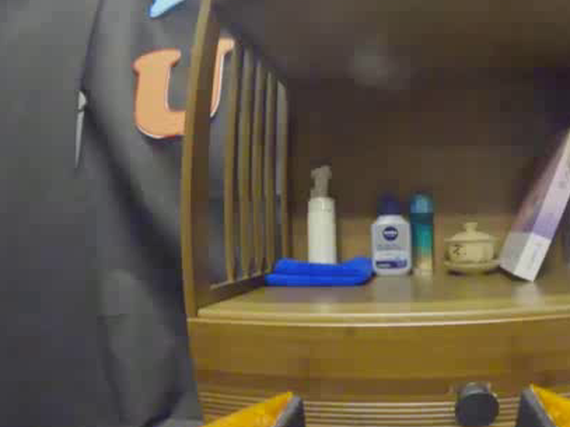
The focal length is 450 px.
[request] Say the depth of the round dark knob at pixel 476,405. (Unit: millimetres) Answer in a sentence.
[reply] Seen from the camera, the round dark knob at pixel 476,405 lies at a depth of 312 millimetres.
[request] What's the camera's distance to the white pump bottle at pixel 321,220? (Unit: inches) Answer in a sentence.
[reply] Relative to the camera, the white pump bottle at pixel 321,220 sits at a depth of 28.4 inches.
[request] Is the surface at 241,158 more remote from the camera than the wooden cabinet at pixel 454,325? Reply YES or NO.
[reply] YES.
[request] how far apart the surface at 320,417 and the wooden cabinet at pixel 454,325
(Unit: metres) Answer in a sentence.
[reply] Measured point to point, the surface at 320,417 and the wooden cabinet at pixel 454,325 are 0.165 metres apart.
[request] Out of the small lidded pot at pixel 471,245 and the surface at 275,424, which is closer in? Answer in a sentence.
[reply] Looking at the small lidded pot at pixel 471,245 and the surface at 275,424, what sits nearer the lens is the surface at 275,424.
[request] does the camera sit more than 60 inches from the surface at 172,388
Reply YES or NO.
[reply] NO.
